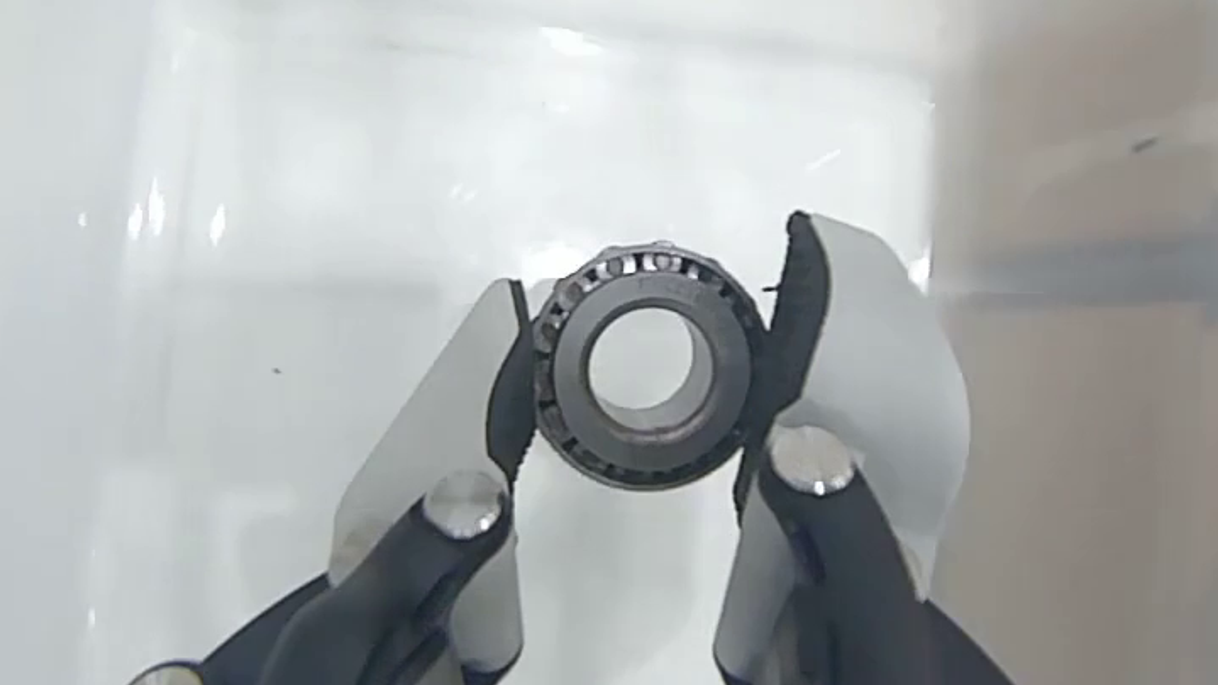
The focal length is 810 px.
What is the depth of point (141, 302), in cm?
15.4
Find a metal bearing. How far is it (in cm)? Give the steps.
Pixel: (678, 439)
Edges: (648, 245), (648, 487)
Size in the image = 487 - 245 = 242 px
Physical size ~ 3.6 cm
Distance from the camera = focal length * physical size / size in the image = 810 * 3.6 / 242 = 12.0 cm
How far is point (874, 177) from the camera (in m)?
0.179
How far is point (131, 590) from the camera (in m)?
0.153
